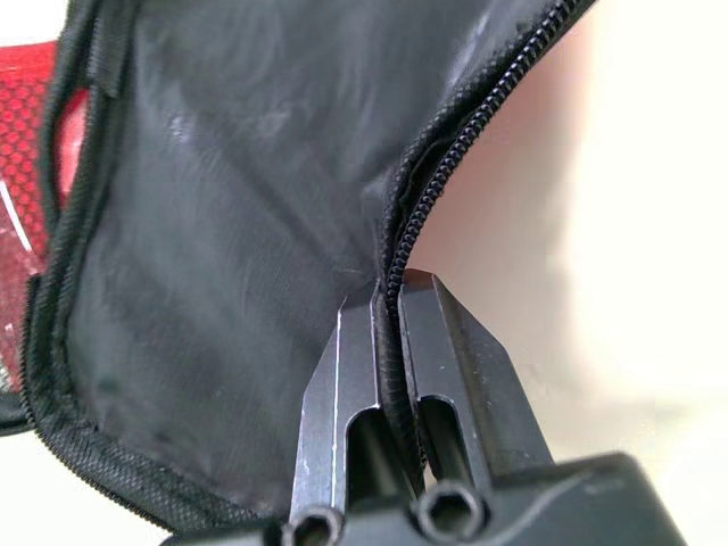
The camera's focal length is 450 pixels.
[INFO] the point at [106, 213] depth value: 5.0 inches
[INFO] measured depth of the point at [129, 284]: 4.8 inches
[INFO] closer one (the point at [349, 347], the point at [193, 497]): the point at [349, 347]
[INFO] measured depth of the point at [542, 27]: 3.0 inches
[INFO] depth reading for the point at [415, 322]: 2.9 inches
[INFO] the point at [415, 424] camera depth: 2.6 inches
